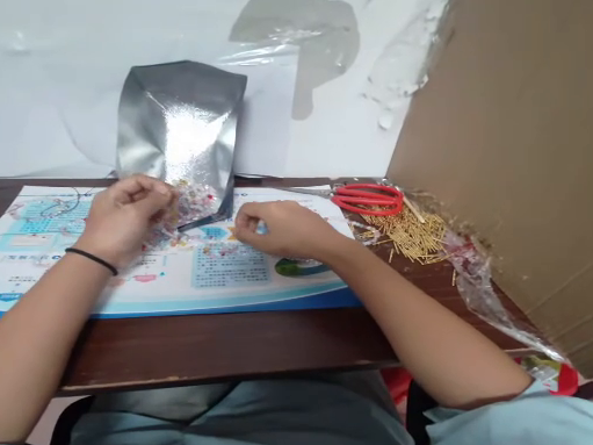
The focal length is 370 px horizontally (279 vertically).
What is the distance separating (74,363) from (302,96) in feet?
1.538

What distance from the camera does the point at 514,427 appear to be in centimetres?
21.0

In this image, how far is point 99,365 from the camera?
10.94 inches

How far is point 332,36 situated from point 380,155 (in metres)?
0.213

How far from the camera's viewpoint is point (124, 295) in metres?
0.345

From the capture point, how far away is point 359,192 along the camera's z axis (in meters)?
0.555

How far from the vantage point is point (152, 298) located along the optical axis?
0.345 meters

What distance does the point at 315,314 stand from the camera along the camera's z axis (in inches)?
14.24

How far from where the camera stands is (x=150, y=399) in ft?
1.265

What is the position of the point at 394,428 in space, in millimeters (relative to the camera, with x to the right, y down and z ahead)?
(108, 300, 369)

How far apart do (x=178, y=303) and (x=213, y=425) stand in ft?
0.589

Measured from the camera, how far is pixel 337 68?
1.620 ft

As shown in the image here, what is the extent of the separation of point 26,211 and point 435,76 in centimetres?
54.0

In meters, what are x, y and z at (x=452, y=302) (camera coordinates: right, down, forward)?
(0.163, 0.111, 0.381)

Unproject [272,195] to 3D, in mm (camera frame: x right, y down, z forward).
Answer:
(-34, -50, 548)

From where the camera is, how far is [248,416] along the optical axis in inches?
14.24

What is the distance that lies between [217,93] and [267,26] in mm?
103
